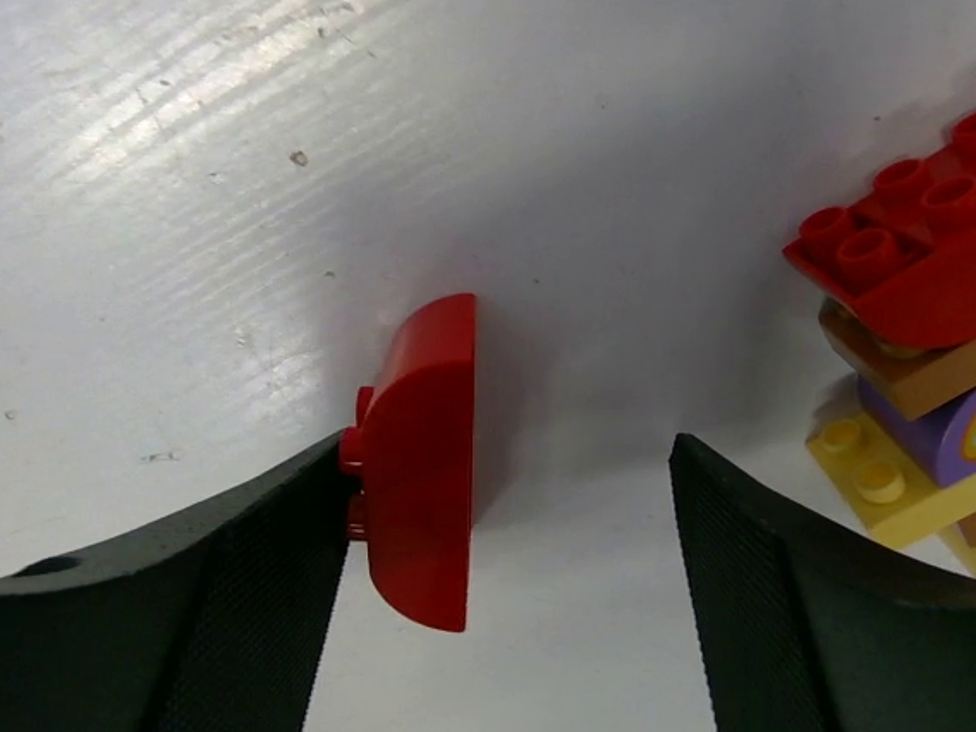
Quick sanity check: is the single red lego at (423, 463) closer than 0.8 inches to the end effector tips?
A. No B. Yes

A. No

